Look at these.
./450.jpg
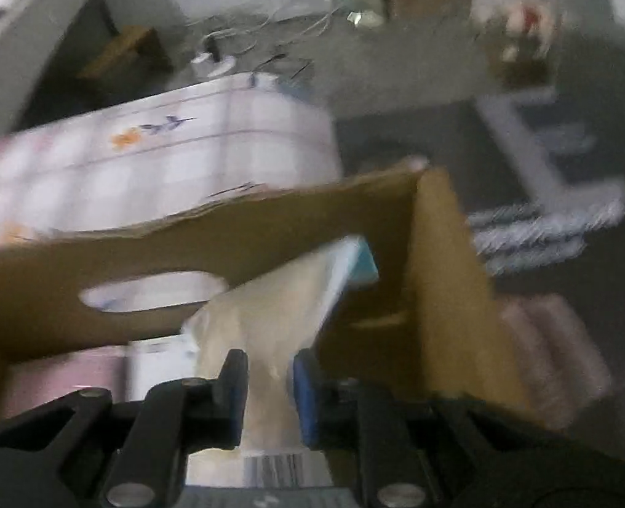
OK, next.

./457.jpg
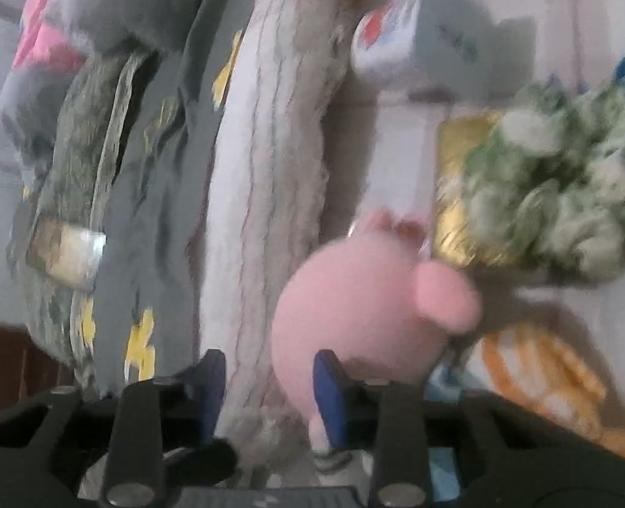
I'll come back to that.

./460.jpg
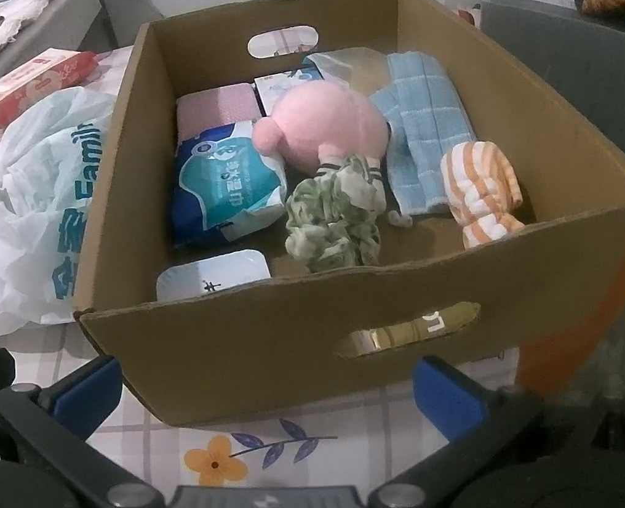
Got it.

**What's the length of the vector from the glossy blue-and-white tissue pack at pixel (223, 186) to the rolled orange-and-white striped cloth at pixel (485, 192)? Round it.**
0.18 meters

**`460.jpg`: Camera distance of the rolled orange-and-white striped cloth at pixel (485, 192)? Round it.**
0.29 meters

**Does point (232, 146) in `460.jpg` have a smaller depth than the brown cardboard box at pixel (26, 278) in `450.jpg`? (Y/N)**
N

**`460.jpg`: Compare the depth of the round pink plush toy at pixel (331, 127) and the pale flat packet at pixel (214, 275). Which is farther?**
The round pink plush toy

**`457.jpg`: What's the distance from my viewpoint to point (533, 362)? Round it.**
0.15 meters

